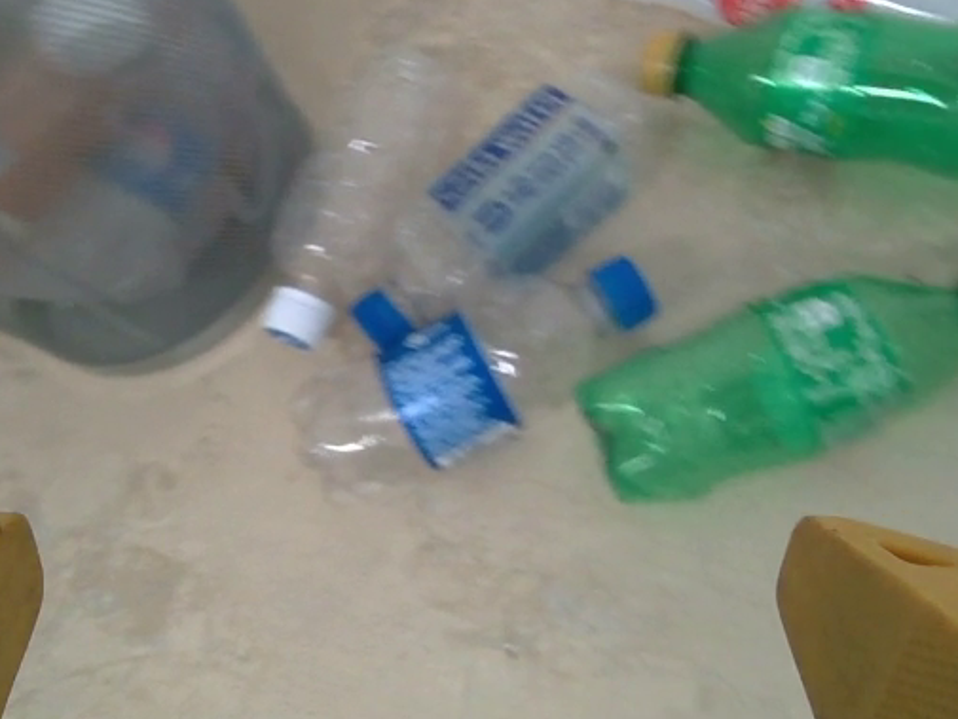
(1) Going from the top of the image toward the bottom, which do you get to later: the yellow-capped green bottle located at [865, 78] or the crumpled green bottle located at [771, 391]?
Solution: The crumpled green bottle
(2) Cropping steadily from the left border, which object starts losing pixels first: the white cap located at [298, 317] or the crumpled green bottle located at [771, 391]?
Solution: The white cap
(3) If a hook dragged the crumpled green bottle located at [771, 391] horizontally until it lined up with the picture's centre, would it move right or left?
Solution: Left
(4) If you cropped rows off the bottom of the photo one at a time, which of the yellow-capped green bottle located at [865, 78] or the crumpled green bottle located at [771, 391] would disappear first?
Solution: The crumpled green bottle
